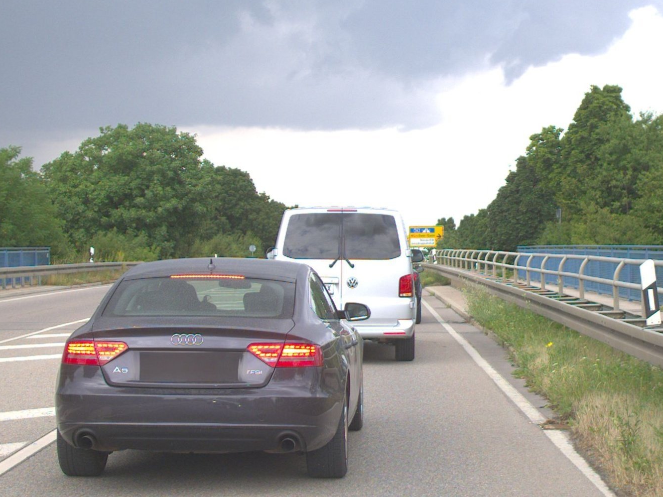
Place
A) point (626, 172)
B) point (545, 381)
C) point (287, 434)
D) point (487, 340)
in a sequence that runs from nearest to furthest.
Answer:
point (287, 434), point (545, 381), point (487, 340), point (626, 172)

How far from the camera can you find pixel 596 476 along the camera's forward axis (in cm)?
1119

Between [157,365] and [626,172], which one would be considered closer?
[157,365]

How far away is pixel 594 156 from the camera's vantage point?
213ft

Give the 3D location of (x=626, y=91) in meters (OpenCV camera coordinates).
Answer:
(11.55, -6.08, 66.49)

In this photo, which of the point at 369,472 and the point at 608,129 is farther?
the point at 608,129

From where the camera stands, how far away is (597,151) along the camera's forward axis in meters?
65.1

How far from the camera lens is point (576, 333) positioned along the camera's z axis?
22466mm

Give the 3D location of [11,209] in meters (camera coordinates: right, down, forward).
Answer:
(-11.09, -1.33, 59.36)

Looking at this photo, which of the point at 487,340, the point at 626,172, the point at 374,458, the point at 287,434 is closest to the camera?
the point at 287,434

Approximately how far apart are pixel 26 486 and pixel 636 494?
373 centimetres

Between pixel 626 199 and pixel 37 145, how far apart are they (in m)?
22.1

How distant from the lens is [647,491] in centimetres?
1027

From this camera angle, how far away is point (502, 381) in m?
18.9

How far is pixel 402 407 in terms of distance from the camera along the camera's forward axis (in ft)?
52.2

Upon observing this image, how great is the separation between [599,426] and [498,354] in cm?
1002

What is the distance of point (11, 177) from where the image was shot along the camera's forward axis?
60.3 m

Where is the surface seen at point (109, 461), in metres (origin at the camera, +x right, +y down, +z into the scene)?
(-1.38, 1.32, 10.69)

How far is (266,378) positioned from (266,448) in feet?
1.32

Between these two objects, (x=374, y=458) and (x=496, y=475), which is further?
(x=374, y=458)

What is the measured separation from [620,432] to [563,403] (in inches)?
120

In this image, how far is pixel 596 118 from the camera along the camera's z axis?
217 feet

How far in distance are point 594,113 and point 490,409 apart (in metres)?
51.8
